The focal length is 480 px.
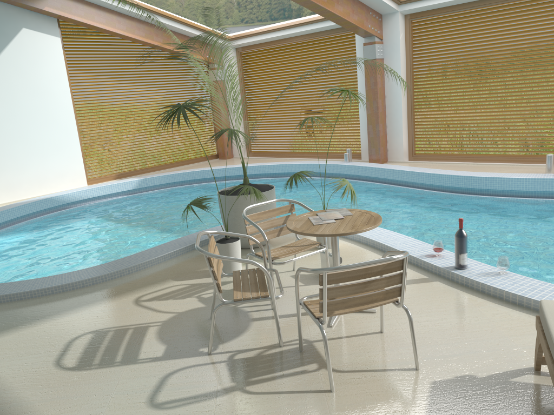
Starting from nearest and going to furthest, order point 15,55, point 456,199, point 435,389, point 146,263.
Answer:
point 435,389, point 146,263, point 456,199, point 15,55

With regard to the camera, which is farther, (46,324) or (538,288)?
(46,324)

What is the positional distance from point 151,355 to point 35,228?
6.30m

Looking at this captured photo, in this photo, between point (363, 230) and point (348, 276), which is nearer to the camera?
point (348, 276)

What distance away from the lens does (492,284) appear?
3710mm

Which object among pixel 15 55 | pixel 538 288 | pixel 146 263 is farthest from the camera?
pixel 15 55

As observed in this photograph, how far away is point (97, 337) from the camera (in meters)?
3.62

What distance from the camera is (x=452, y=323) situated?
333 centimetres

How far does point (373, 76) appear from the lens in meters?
9.98

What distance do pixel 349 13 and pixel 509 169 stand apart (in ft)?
13.4

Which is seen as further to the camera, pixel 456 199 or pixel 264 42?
pixel 264 42

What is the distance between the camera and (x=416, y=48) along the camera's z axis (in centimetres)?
1006

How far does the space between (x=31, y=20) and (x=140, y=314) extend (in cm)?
851

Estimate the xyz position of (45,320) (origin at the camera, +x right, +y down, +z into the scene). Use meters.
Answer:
(-1.94, 0.94, 4.02)

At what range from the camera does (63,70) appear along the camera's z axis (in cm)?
1041

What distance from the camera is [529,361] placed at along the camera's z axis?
2.82 meters

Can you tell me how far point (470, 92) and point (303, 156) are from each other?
14.5 feet

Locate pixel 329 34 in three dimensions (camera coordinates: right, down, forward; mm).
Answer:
(1205, -3991, 11077)

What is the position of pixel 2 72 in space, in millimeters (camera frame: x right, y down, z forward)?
(-5451, -2680, 9525)

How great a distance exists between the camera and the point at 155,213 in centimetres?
885

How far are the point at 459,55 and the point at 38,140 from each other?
8.81 metres

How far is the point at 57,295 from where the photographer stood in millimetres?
4536

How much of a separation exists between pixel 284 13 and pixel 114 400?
56.0 feet
